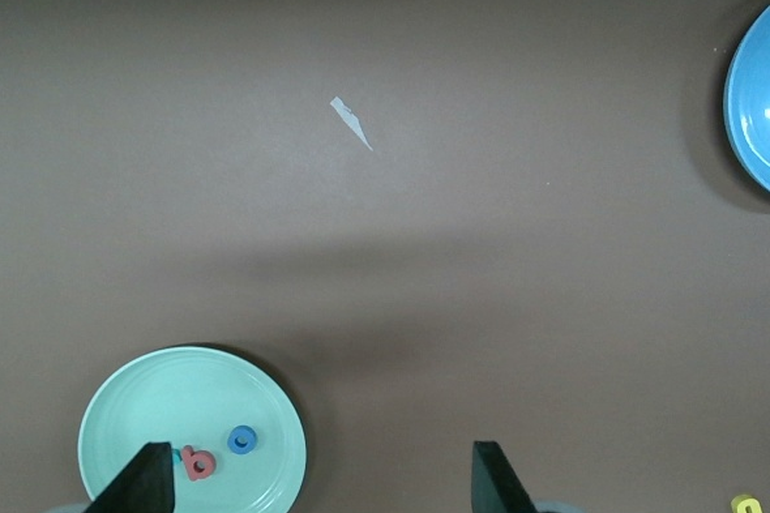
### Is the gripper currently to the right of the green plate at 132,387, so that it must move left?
yep

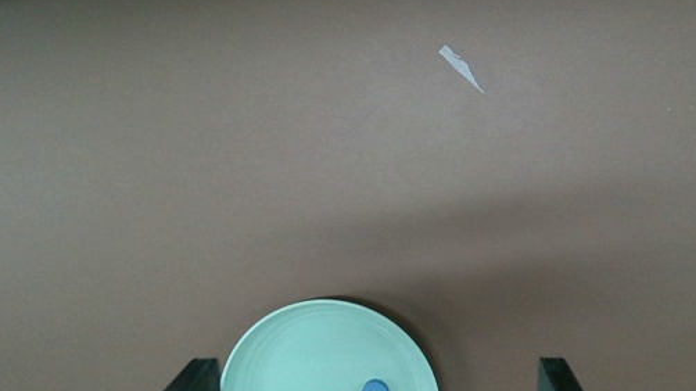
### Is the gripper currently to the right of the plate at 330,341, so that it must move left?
yep

